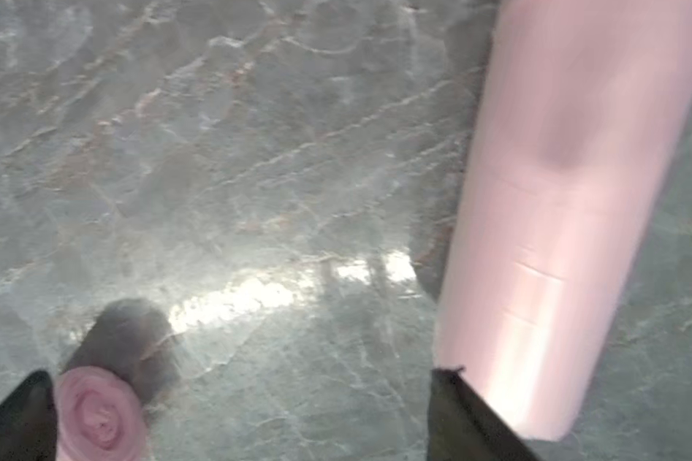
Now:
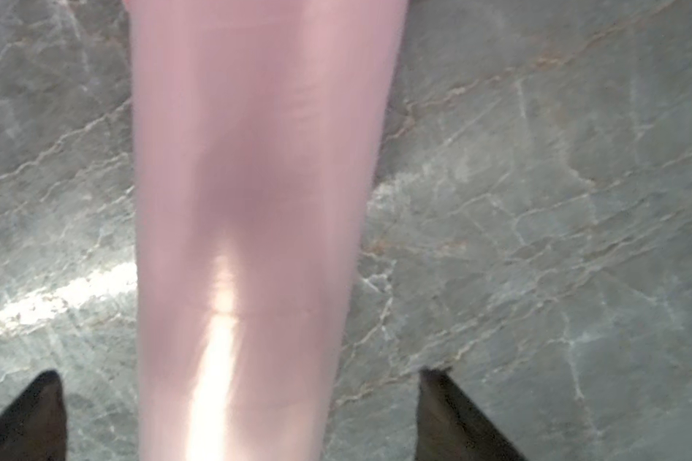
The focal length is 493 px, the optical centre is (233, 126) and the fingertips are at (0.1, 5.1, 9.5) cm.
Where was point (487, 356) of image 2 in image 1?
out of view
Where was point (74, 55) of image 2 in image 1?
[407, 48]
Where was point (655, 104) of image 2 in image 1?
out of view
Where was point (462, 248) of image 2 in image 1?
out of view
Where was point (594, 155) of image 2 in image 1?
out of view
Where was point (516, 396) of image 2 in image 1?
out of view
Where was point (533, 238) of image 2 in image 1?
out of view
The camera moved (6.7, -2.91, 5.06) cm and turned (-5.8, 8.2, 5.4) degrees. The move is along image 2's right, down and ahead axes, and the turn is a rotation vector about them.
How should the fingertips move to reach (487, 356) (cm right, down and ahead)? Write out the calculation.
Match in image 1: out of view, so can't triangulate
Estimated depth ~ 14.0 cm
Right of the camera ~ 7.2 cm
Down from the camera ~ 6.1 cm
Offset = (right, down, depth) - fingertips = (7.2, 6.1, 14.0) - (0.1, 5.1, 9.5) = (7.1, 1.0, 4.5) cm
If I closed now, would that point be between the fingertips? no
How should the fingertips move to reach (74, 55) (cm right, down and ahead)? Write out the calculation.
Match in image 1: (407, 48)
Lens distortion: small
Corrected for the turn = (407, 48) rotated by (5.8, -8.2, -5.4) degrees = (324, -13)
Disparity in x = 324 - 74 = 250 px
Pixels from centre = 324 - 233 = 91 px
Depth = (focal length * move right - pixels from centre * move ahead) / disparity = (493 * 6.7 - 91 * 5.06) / 250 = (3303.1 - 460.46) / 250 = 2842.64 / 250 = 11.4 cm
Right of the camera = (x - centre x) * depth / focal length = (74 - 233) * 11.4 / 493 = -3.7 cm
Down from the camera = (y - centre y) * depth / focal length = (55 - 126) * 11.4 / 493 = -1.6 cm
Offset = (right, down, depth) - fingertips = (-3.7, -1.6, 11.4) - (0.1, 5.1, 9.5) = (-3.8, -6.7, 1.9) cm
If I closed now, would that point be between the fingertips? no
